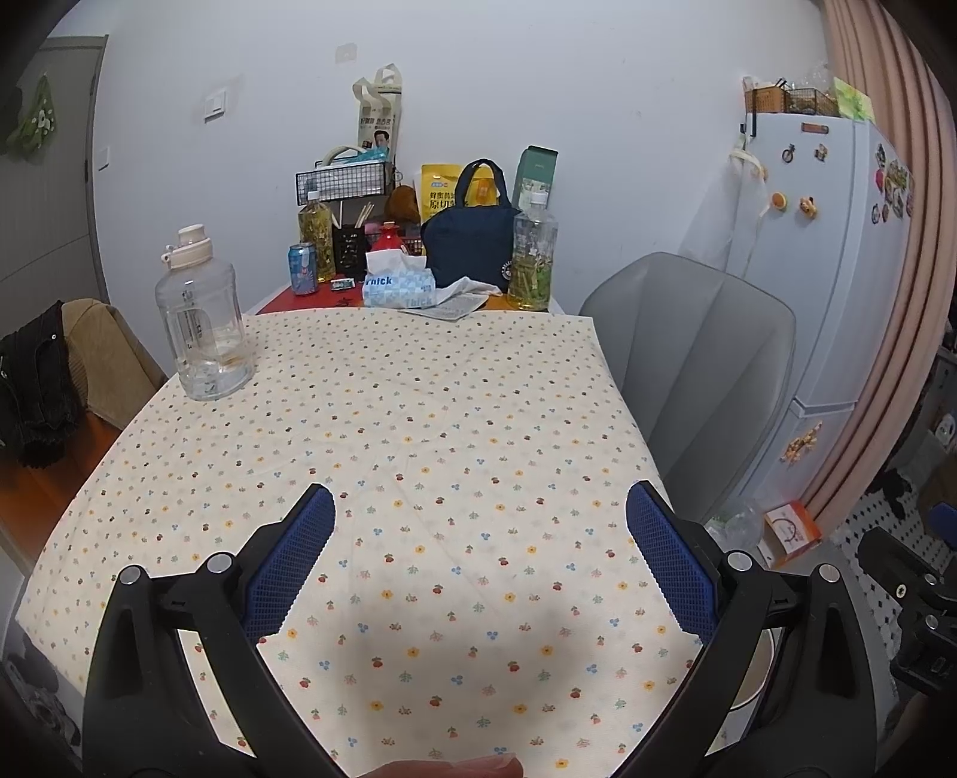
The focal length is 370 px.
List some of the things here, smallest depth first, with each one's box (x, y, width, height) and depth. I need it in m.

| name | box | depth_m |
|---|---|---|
| clear plastic water jug | [156, 224, 98, 176] | 0.352 |
| gray chair | [581, 253, 215, 269] | 0.625 |
| clear plastic bottle | [508, 192, 50, 119] | 0.650 |
| tissue pack | [362, 269, 73, 40] | 0.664 |
| blue beverage can | [288, 243, 29, 52] | 0.716 |
| navy blue handbag | [421, 159, 99, 132] | 0.738 |
| clear plastic bottle | [298, 191, 38, 93] | 0.769 |
| yellow bag | [419, 164, 79, 59] | 0.826 |
| black wire basket | [296, 161, 99, 45] | 0.832 |
| black pen holder | [332, 225, 35, 56] | 0.885 |
| green box | [512, 145, 45, 66] | 0.886 |
| black wire basket | [366, 232, 58, 24] | 0.919 |

